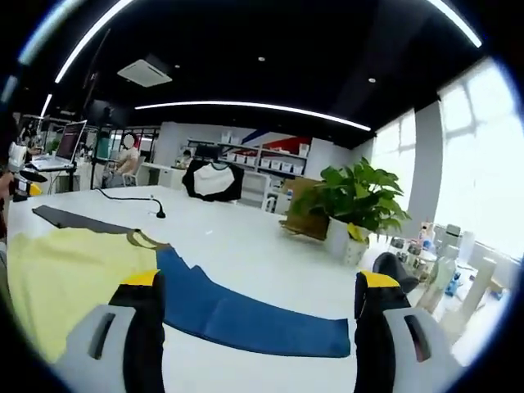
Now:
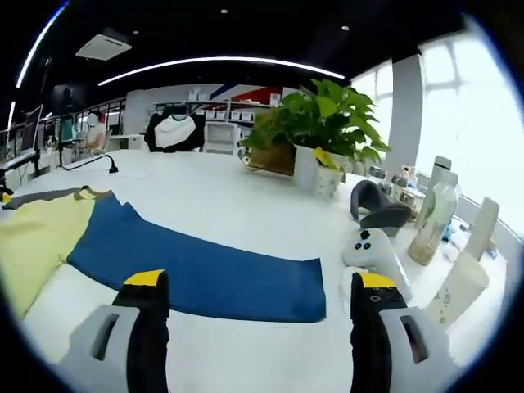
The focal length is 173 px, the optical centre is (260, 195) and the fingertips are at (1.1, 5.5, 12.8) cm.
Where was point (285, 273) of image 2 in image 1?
[318, 327]
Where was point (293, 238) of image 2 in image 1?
[327, 303]
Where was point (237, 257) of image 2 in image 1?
[281, 314]
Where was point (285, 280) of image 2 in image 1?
[317, 331]
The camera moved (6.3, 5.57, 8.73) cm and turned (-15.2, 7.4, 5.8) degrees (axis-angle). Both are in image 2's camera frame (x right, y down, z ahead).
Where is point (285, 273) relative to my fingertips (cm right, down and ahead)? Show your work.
In image 1: (318, 327)
Lens distortion: too large to triangulate
Estimated depth ≈ 18.1 cm
Right of the camera ≈ 2.9 cm
Down from the camera ≈ 8.8 cm
From the fingertips = (right, down, depth) - fingertips = (2.9, 8.8, 18.1) - (1.1, 5.5, 12.8) = (1.8, 3.3, 5.3) cm
Between the fingers? no
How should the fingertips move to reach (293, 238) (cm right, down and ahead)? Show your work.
In image 1: (327, 303)
Lens distortion: too large to triangulate
Estimated depth ≈ 25.5 cm
Right of the camera ≈ 5.0 cm
Down from the camera ≈ 6.6 cm
From the fingertips = (right, down, depth) - fingertips = (5.0, 6.6, 25.5) - (1.1, 5.5, 12.8) = (3.9, 1.1, 12.7) cm
Between the fingers? no
